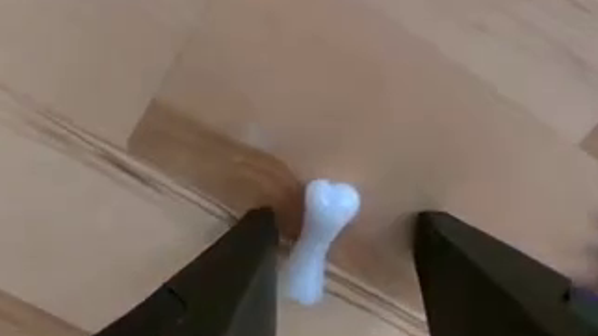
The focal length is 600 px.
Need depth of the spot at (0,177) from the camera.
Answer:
10.8 centimetres.
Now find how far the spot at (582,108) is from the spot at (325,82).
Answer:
4.1 centimetres.
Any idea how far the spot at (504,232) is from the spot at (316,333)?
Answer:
4.2 centimetres.
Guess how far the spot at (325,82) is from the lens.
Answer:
9.5 centimetres.
